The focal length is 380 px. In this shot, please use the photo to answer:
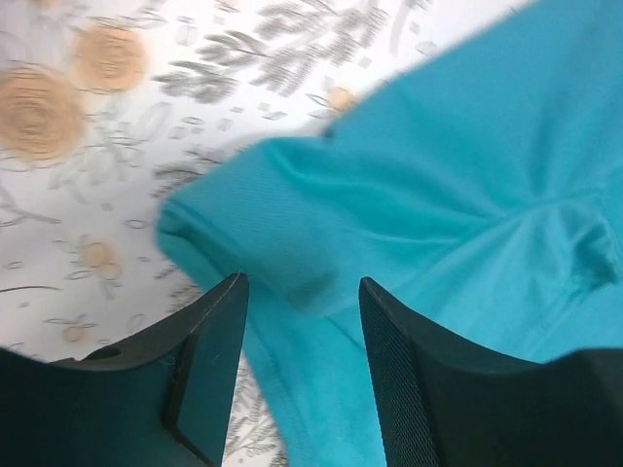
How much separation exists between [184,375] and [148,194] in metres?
0.124

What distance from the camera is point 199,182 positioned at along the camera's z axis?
0.160 metres

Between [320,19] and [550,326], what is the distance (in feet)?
0.745

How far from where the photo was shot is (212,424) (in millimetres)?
98

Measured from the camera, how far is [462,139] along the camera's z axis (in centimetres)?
19.5

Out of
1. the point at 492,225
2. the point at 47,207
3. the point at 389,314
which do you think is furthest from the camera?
the point at 492,225

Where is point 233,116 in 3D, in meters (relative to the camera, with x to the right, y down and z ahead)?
(-0.033, -0.056, 0.178)

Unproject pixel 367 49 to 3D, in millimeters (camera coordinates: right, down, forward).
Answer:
(31, -90, 182)

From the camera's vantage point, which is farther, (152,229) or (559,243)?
(559,243)

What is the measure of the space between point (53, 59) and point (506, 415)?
197 mm

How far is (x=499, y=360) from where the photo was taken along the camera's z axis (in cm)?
6.8

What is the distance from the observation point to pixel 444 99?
0.623 feet

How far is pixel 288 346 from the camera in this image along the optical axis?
207 millimetres

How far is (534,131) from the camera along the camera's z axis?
0.666ft

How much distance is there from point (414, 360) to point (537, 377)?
0.112 ft

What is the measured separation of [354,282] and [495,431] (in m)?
0.131

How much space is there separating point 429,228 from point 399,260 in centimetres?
2.5

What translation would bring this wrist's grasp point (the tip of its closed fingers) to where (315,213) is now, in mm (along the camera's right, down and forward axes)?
(7, -29, 25)

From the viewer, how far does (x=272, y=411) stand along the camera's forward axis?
213 millimetres

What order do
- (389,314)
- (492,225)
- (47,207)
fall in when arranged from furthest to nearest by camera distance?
(492,225)
(47,207)
(389,314)

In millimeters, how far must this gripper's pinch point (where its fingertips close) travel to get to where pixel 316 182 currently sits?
51

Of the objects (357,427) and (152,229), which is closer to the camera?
(152,229)

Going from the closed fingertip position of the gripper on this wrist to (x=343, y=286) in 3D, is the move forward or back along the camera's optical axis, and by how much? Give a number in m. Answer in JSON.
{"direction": "forward", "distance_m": 0.028}

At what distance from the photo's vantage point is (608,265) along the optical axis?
226 millimetres

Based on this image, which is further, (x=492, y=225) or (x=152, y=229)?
(x=492, y=225)

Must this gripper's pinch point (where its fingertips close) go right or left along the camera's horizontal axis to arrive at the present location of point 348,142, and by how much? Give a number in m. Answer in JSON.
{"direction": "right", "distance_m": 0.022}

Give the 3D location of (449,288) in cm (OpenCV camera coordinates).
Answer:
(8.3, 3.0, 21.8)
